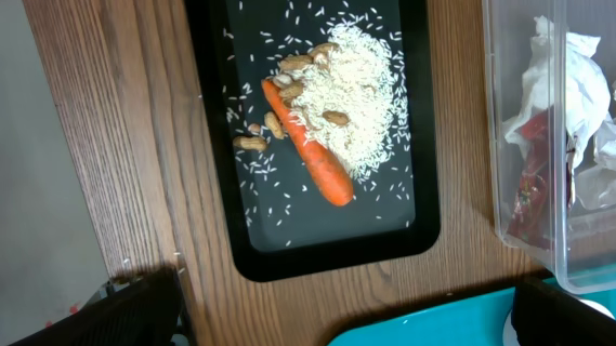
Prompt: Estimate the distance from the fingertips to the black tray at <328, 237>. Use a full sentence.
Response: Distance from the claw tips to the black tray at <328, 237> is estimated at 253 mm.

Prompt: Is the gripper to the left of the carrot at <330, 177> in the image? True or false?
Response: False.

